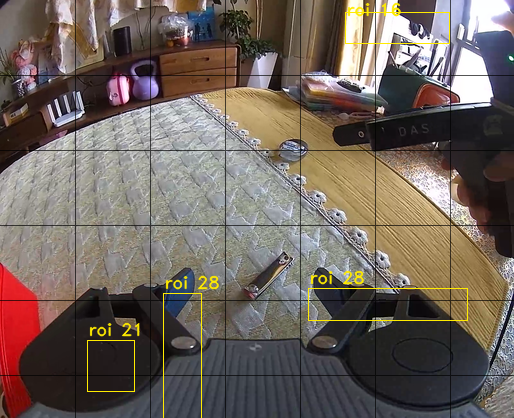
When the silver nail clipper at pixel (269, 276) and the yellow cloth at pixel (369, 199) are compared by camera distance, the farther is the yellow cloth.
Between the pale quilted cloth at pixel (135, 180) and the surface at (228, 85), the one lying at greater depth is the surface at (228, 85).
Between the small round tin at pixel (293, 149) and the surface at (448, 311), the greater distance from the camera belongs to the small round tin at pixel (293, 149).
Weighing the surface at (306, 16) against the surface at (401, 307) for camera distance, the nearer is the surface at (401, 307).
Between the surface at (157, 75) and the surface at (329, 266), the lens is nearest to the surface at (329, 266).
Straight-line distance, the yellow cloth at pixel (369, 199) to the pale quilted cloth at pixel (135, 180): 304 millimetres.
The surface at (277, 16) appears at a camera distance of 1300 millimetres.
